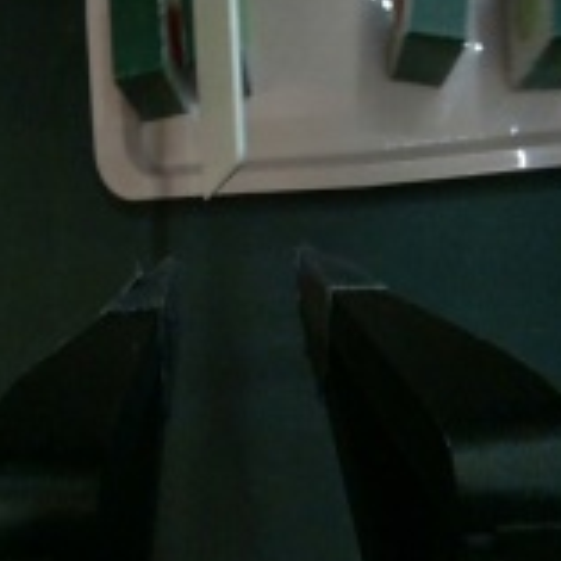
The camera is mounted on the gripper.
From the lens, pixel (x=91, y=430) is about 0.073 metres away.
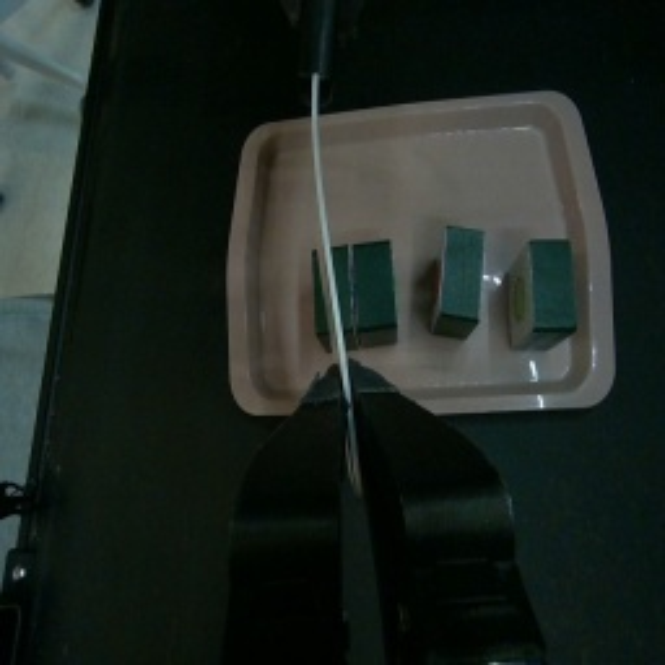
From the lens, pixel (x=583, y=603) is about 0.227 metres away.
